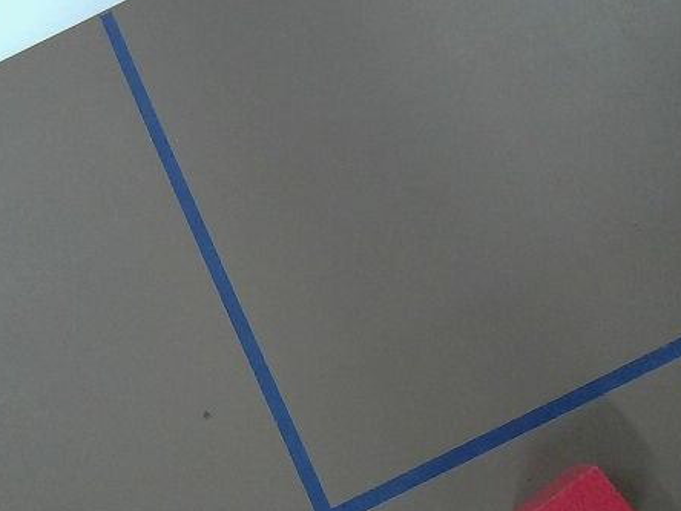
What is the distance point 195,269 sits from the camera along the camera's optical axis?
0.49m

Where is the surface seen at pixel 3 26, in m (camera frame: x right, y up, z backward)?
(-0.312, 0.212, -0.660)

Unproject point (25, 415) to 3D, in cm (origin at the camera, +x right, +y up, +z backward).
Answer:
(-21.2, -10.7, -47.3)

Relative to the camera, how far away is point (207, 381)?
0.47m

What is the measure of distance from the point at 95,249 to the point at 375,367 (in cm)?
21.2

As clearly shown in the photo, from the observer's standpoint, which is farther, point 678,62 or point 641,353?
point 678,62

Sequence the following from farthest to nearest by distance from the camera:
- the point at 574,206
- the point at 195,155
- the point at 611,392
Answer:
the point at 195,155 > the point at 574,206 > the point at 611,392

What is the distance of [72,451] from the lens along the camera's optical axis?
46.4 cm

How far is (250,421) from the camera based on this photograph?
18.04 inches

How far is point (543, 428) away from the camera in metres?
0.44

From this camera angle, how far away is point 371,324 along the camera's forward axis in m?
0.47

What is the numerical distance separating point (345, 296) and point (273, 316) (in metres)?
0.05

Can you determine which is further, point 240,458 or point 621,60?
point 621,60

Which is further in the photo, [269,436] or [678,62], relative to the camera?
[678,62]

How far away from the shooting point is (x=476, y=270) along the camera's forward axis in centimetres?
47.0

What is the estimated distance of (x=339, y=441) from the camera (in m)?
0.45

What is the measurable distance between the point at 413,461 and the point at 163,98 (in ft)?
1.02

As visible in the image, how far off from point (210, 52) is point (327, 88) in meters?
0.09

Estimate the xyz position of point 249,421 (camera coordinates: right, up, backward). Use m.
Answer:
(-0.059, -0.108, -0.458)

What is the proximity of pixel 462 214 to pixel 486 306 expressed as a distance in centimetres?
6.4

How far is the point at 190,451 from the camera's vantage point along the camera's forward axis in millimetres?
457

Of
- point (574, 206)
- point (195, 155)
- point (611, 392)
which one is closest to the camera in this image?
point (611, 392)

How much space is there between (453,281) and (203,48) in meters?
0.25
